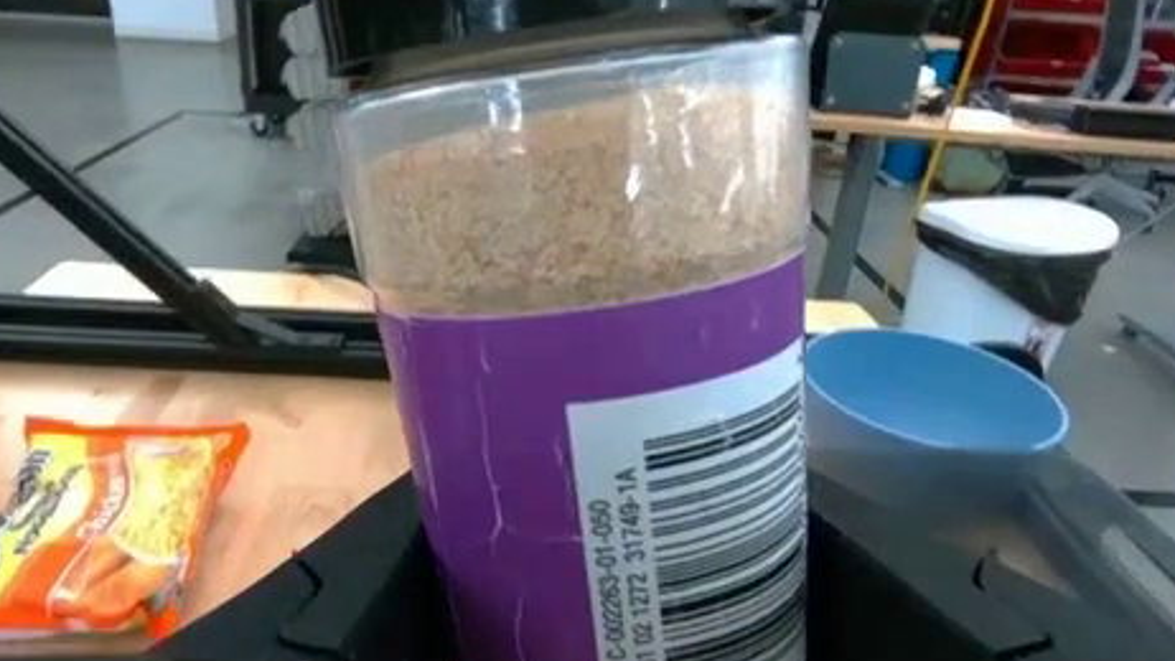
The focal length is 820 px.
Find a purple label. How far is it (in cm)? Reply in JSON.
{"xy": [604, 420], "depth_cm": 7.0}
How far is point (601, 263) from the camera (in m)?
0.066
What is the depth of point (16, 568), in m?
0.362
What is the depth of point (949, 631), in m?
0.063
